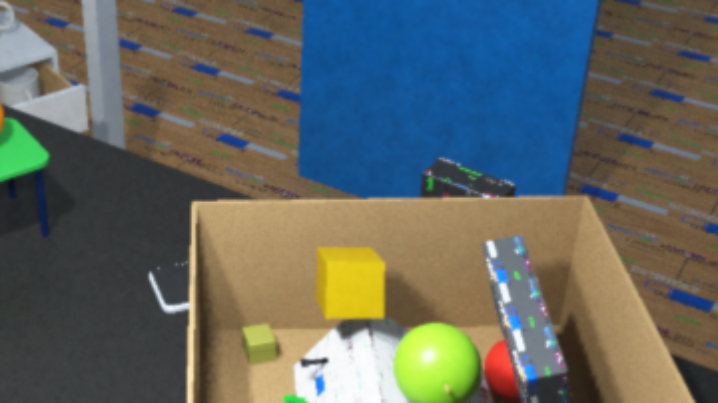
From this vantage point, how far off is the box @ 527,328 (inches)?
38.8 inches.
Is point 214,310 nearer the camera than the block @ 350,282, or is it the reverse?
The block @ 350,282.
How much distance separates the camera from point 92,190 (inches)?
55.2 inches.
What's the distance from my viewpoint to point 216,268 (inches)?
45.0 inches.
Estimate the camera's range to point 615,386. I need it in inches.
42.3 inches.
